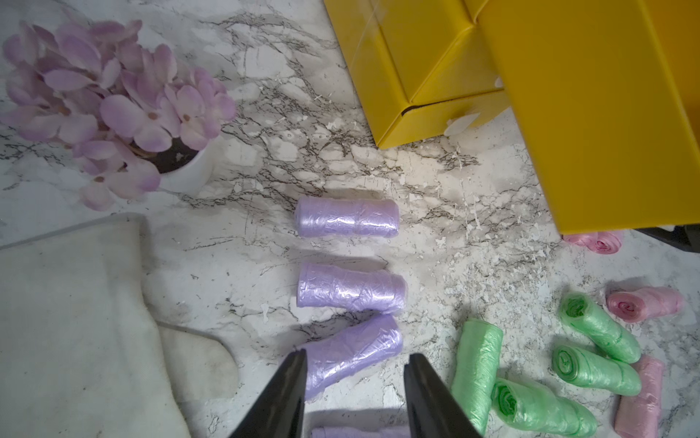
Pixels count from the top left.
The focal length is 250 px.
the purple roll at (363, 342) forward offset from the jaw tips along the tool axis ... 8.4 centimeters
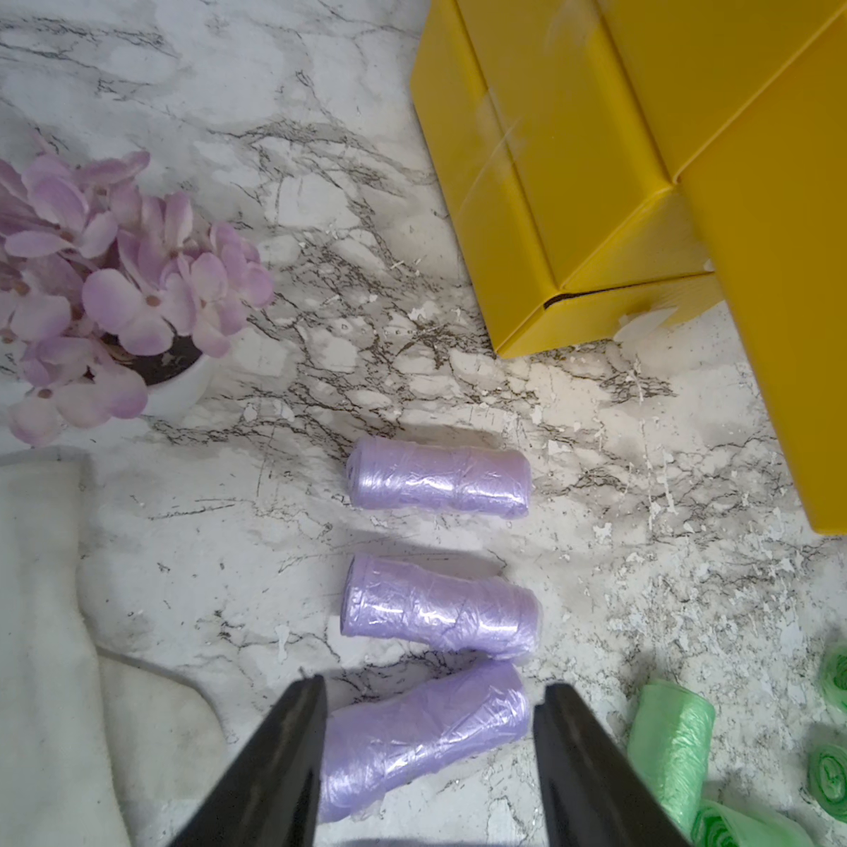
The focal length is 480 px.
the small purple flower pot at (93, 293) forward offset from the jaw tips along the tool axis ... 8.8 centimeters
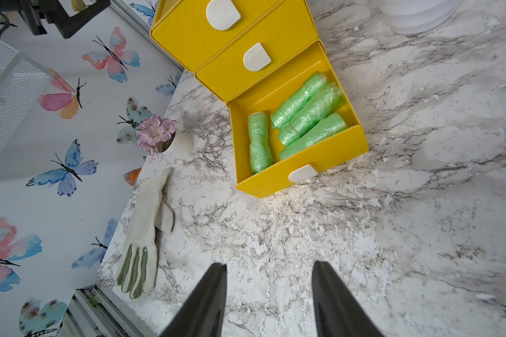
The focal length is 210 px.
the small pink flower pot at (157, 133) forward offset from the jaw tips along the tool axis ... 35.4 centimeters
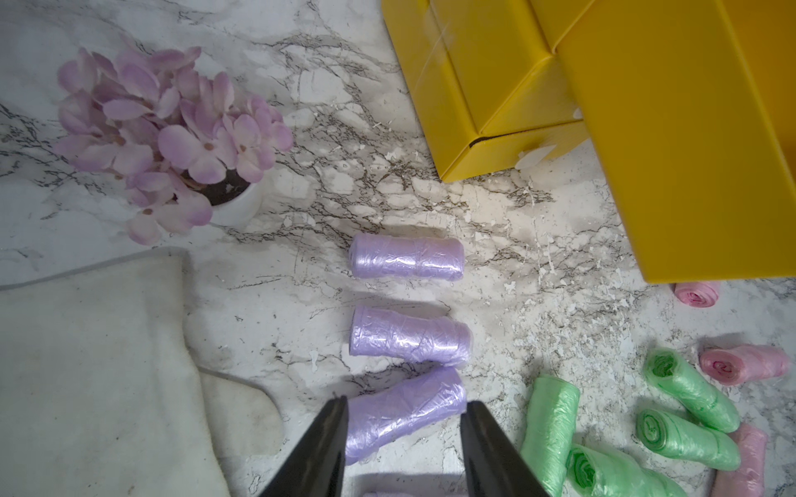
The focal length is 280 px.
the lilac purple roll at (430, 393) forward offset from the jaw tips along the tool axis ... 8.7 centimeters
